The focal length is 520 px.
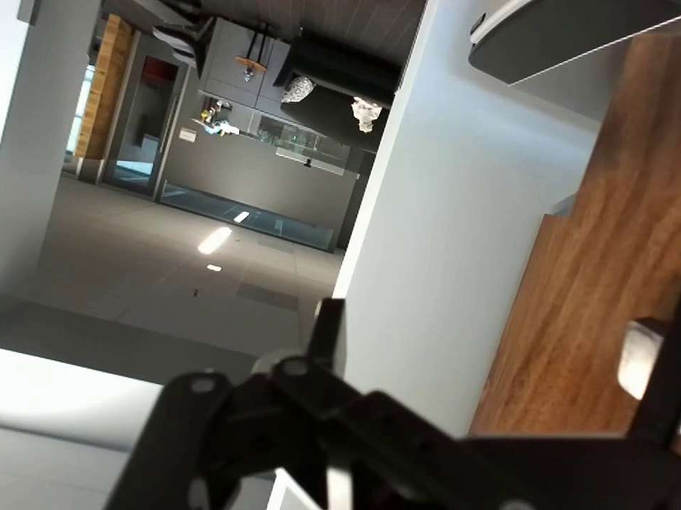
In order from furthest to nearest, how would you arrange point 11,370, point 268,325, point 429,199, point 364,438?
1. point 268,325
2. point 11,370
3. point 429,199
4. point 364,438

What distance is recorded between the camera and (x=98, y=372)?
2120 millimetres

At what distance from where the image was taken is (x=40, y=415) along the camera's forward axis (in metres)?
2.110

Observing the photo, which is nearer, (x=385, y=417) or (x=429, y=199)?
(x=385, y=417)

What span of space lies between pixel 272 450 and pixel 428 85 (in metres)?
0.854

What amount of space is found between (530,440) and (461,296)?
2.852 feet

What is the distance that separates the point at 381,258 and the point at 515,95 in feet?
1.224

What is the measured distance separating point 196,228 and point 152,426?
665.7 cm

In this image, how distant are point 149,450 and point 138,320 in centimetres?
351.1

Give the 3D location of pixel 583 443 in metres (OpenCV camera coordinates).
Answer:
(0.044, 0.034, 0.091)

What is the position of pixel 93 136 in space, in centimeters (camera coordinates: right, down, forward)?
(-324.8, -157.8, 723.5)

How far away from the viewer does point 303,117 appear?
5.867m

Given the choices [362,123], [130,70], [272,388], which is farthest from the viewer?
[130,70]

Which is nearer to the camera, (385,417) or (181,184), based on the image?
(385,417)

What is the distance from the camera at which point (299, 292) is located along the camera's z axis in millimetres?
5111

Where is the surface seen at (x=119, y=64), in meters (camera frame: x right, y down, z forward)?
(-2.906, -2.536, 7.198)

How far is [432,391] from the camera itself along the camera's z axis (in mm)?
963

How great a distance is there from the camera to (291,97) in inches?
227.07

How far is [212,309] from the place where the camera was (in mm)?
3958

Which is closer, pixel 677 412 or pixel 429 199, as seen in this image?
pixel 677 412

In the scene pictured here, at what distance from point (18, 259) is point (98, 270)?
6.148ft

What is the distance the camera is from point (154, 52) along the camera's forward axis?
7.190 meters

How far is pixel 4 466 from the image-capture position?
74.31 inches
